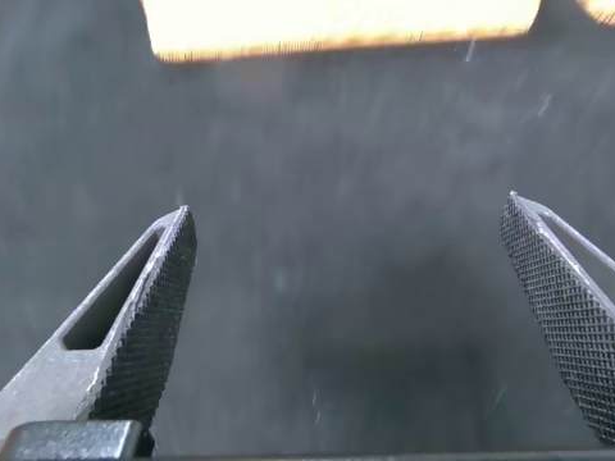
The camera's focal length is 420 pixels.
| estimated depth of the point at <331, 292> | 9.9 inches |
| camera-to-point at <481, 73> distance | 14.6 inches |
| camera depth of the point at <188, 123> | 12.9 inches |
